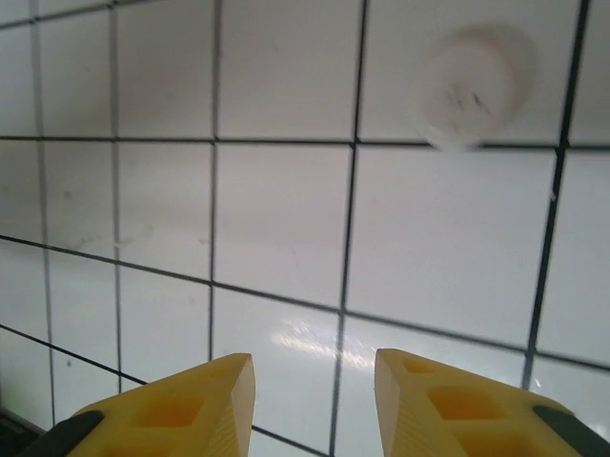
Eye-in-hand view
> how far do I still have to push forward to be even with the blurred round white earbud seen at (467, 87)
The blurred round white earbud seen at (467, 87) is 109 millimetres ahead.
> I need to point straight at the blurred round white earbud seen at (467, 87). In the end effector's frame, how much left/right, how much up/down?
To line the gripper up with the blurred round white earbud seen at (467, 87) in its own frame, it should move 70 millimetres right and 56 millimetres up.
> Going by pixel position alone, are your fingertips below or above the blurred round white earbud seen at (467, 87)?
In the picture, the fingertips are below the blurred round white earbud seen at (467, 87).
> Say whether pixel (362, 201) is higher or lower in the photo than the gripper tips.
Pixel (362, 201) is higher in the photo.
